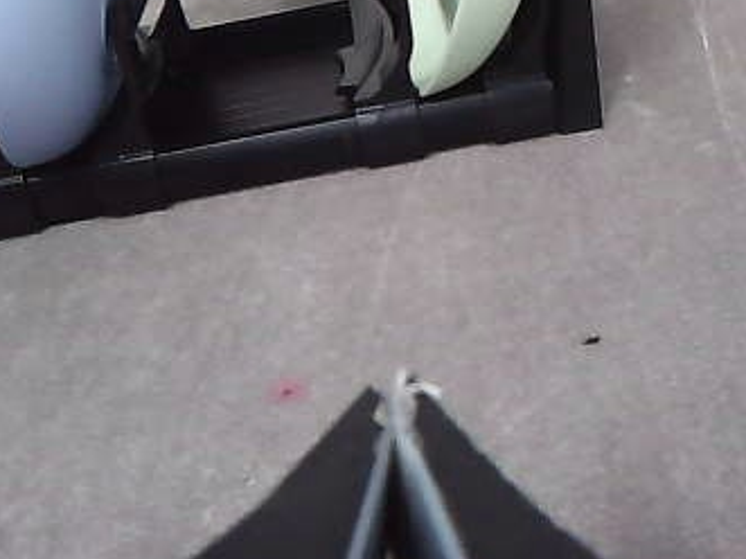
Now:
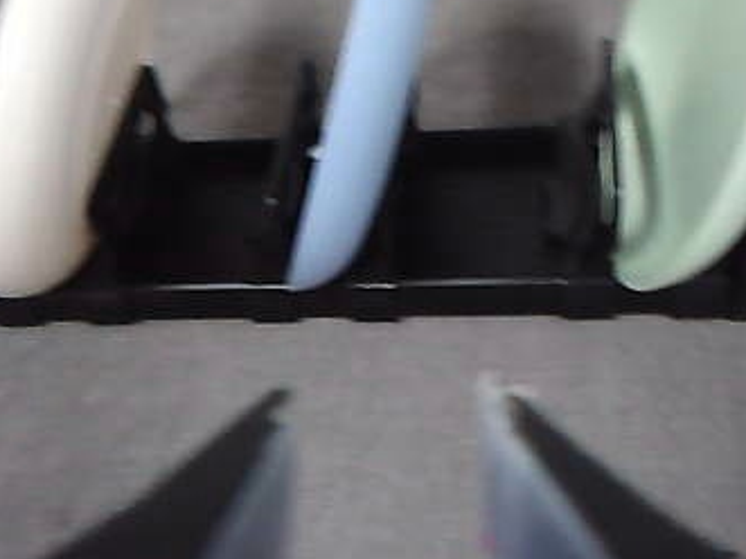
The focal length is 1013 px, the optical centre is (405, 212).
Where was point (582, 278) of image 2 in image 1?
[379, 110]
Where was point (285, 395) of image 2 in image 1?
[16, 302]
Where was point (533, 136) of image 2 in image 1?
[320, 15]
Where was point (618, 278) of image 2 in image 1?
[418, 92]
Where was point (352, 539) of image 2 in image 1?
[93, 429]
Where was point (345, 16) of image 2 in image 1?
out of view
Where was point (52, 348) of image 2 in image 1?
out of view
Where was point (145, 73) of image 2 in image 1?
out of view
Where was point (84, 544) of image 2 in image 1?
on the gripper
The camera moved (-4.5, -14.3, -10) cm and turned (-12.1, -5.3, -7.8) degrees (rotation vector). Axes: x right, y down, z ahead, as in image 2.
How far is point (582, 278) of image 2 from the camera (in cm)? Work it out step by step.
Match in image 1: (379, 110)
Lens distortion: small
Without the rotation = (379, 110) rotated by (12.1, 5.3, 7.8) degrees = (504, -110)
Disparity in y = -110 − 278 = -388 px
Pixels from centre = -110 − 212 = -322 px
Depth = (focal length × move down − pixels from centre × move ahead) / disparity = (1013 × (-14.3) − (-322) × (-10)) / (-388) = (-14485.9 − 3220) / (-388) = -17705.9 / (-388) = 45.6 cm
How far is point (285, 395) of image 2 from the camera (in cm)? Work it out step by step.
Match in image 1: (16, 302)
Lens distortion: small
Without the rotation = (16, 302) rotated by (12.1, 5.3, 7.8) degrees = (123, 42)
Disparity in y = 42 − 395 = -353 px
Pixels from centre = 42 − 212 = -170 px
Depth = (focal length × move down − pixels from centre × move ahead) / disparity = (1013 × (-14.3) − (-170) × (-10)) / (-353) = (-14485.9 − 1700) / (-353) = -16185.9 / (-353) = 45.9 cm
